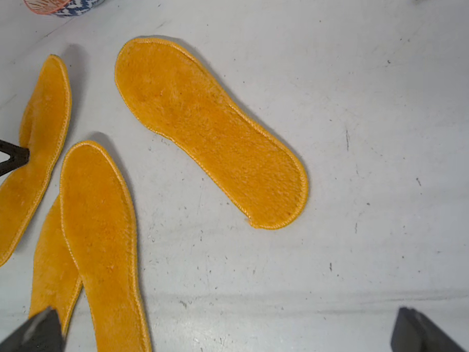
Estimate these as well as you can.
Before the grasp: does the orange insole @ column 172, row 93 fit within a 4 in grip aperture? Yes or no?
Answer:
yes
